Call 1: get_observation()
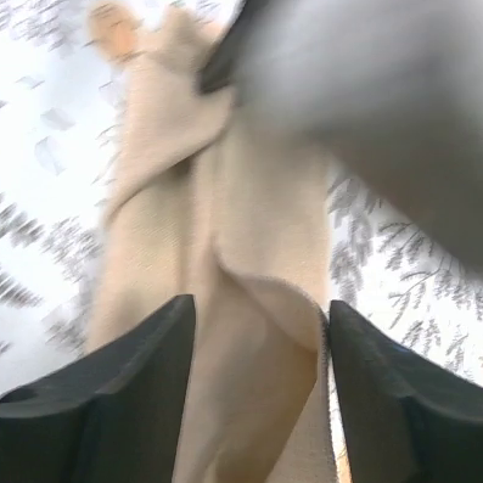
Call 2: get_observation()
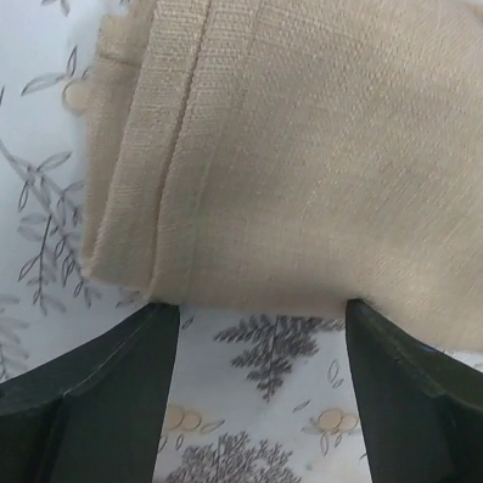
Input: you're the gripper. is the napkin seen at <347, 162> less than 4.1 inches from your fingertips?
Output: yes
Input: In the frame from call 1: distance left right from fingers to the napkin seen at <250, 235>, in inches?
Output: About 0.2 inches to the left.
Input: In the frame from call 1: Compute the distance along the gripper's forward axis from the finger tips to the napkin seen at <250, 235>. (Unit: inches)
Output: Looks like 1.8 inches.
